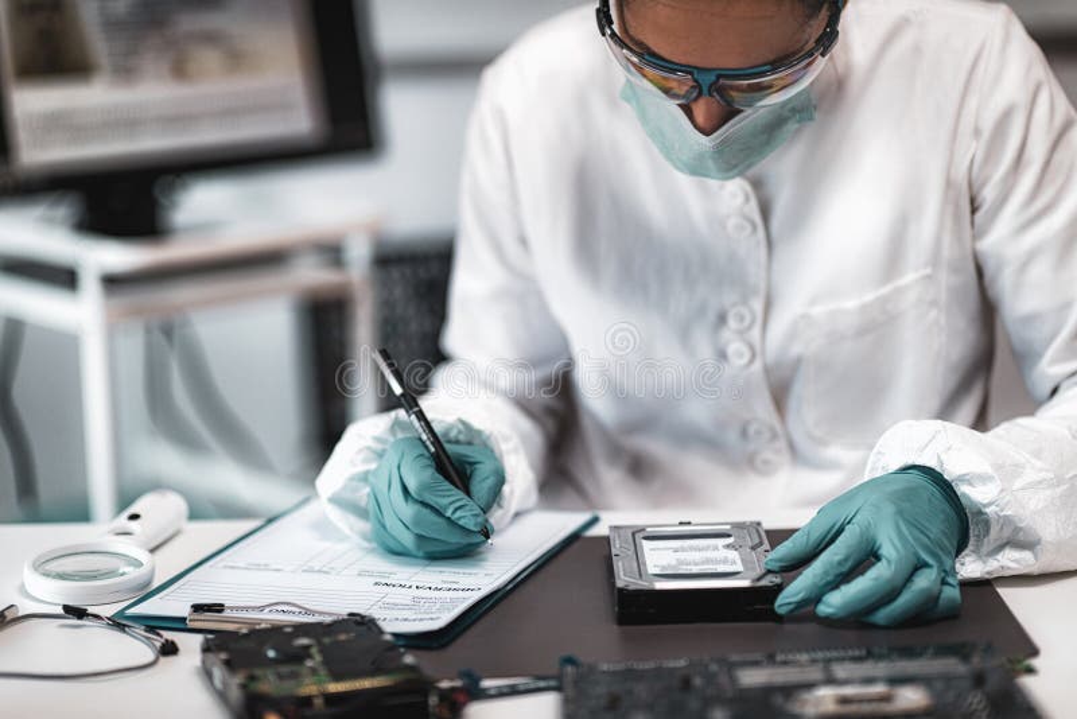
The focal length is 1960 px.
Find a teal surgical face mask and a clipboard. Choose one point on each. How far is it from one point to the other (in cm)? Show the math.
Teal surgical face mask: pixel (724, 142), depth ≈ 136.4 cm
Clipboard: pixel (400, 638), depth ≈ 115.0 cm
Gap across the image ≈ 37.9 cm
Depth gap = 136.4 - 115.0 = 21.4 cm
Distance = sqrt(gap across the image^2 + depth gap^2) = sqrt(37.9^2 + 21.4^2) = 43.5 cm
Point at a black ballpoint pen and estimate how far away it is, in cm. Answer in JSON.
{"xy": [423, 426], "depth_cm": 130.4}
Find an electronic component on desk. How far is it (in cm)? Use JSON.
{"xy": [692, 574], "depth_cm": 117.0}
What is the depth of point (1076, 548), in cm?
123.5
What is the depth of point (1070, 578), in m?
1.235
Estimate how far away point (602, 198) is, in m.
1.543
